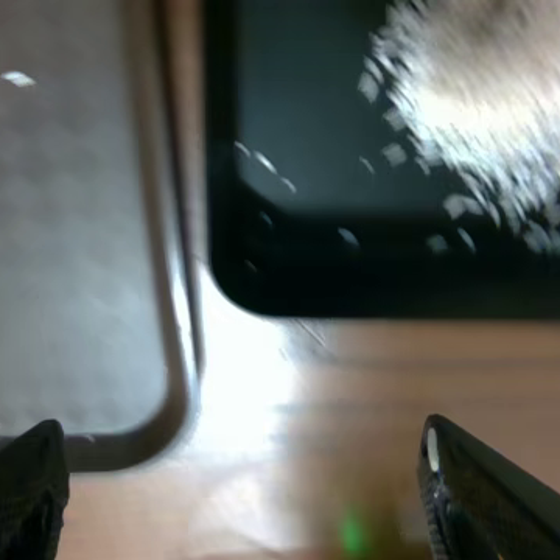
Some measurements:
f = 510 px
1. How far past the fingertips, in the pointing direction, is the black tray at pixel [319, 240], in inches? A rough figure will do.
5 in
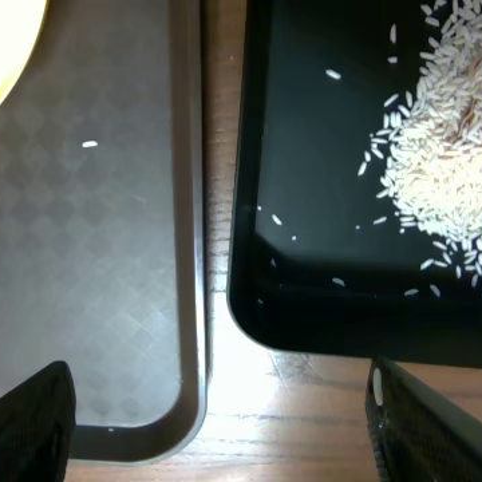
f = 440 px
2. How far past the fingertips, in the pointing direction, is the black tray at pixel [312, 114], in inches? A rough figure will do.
5 in
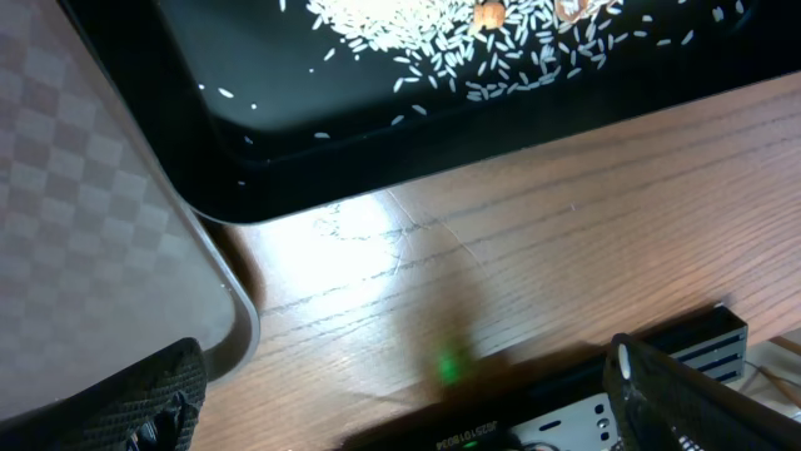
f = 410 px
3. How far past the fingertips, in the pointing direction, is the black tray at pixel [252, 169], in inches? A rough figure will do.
4 in
